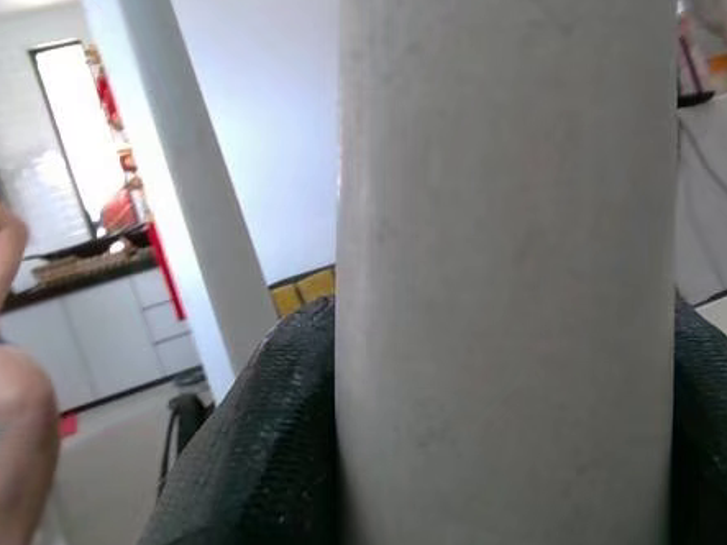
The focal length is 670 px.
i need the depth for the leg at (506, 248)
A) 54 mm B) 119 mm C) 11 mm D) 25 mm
A) 54 mm
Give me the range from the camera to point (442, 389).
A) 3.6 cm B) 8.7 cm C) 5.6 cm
C) 5.6 cm
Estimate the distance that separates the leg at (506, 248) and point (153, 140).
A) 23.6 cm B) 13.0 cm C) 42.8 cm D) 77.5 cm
C) 42.8 cm
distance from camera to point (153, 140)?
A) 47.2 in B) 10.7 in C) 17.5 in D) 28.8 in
C) 17.5 in
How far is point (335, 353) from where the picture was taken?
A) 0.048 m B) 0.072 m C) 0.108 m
B) 0.072 m
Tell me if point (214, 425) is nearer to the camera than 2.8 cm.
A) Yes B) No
B) No
